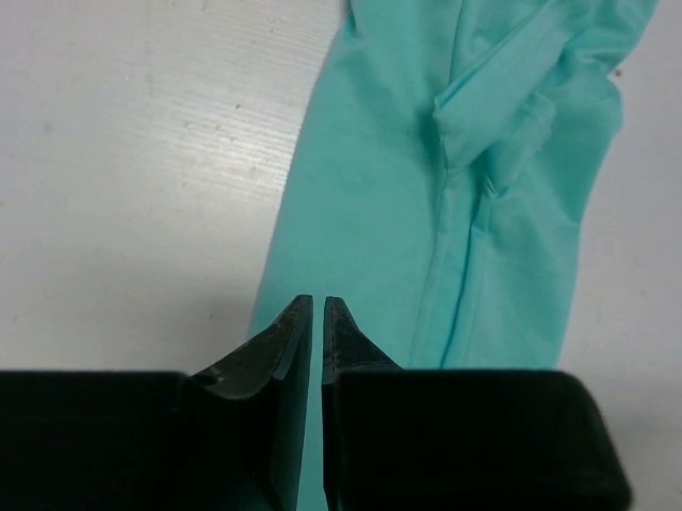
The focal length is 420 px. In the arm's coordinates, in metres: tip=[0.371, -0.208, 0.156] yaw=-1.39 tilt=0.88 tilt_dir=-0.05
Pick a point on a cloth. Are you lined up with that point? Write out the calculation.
Cloth: pixel (463, 117)
Where the gripper would land if lowered straight down: (273, 278)
Offset right in the picture ≈ 0.120 m
Offset up in the picture ≈ 0.106 m
Picture right, in the arm's axes = (cos(yaw), sin(yaw)) = (cos(-1.39), sin(-1.39)) = (0.180, -0.984)
Picture up, in the arm's axes = (-sin(yaw), cos(yaw)) = (0.984, 0.180)
Move = offset right × picture right + offset up × picture up = 0.120 × (0.180, -0.984) + 0.106 × (0.984, 0.180) = (0.126, -0.099) m
Target = tip + move = (0.371, -0.208) + (0.126, -0.099) = (0.497, -0.307) m
Length of the move = √(0.126² + (-0.099)²) = 0.160 m
Lined up (within 0.02 m)? 0.160 ≥ 0.02, so no
